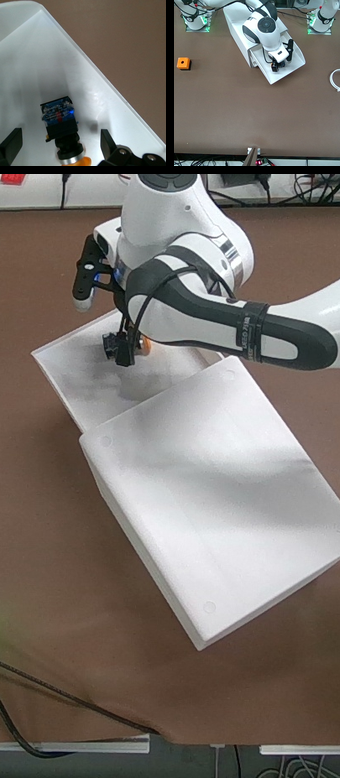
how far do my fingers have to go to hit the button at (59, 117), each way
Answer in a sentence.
The move is 0.2 centimetres left, 2.4 centimetres up and 1.4 centimetres back.

